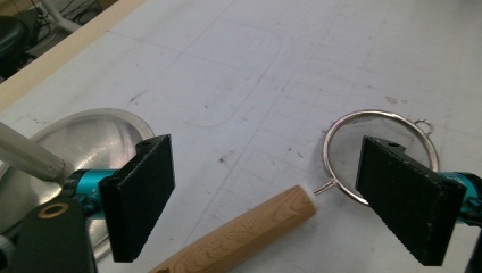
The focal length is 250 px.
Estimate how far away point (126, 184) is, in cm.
6.8
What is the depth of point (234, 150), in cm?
19.6
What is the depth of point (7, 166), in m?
0.203
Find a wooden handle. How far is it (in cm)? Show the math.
Pixel: (231, 243)
Opposite edges: (224, 224), (244, 258)
Size in the image = sqrt((244 - 224)**2 + (258 - 224)**2) = 39 px
True size ~ 2.2 cm
Distance from the camera = focal length * true size / size in the image = 250 * 2.2 / 39 = 14.1 cm
